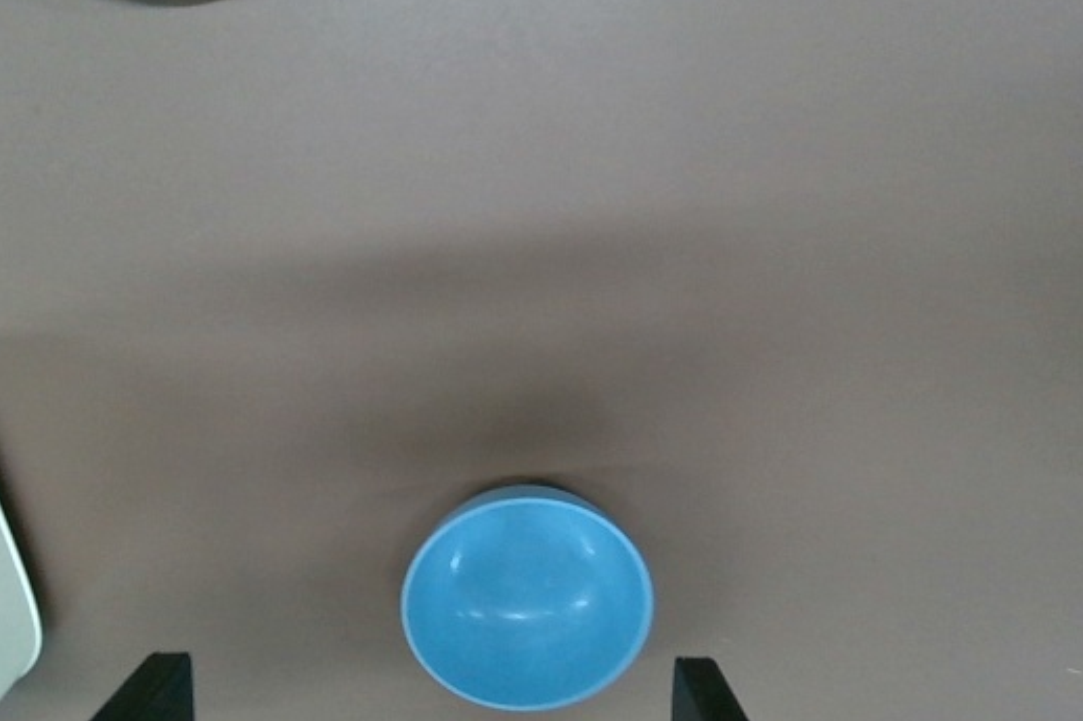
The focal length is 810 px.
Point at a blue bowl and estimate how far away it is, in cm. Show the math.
Position in the image: (526, 594)
Opposite edges: (445, 685), (609, 520)
Size in the image = √((609 - 445)² + (685 - 520)²) = 233 px
Actual size ≈ 12.8 cm
Depth = focal length × actual size / size in the image = 810 × 12.8 / 233 = 44.5 cm
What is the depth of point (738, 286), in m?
0.428
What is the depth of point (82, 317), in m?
0.431
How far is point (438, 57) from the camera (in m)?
0.389
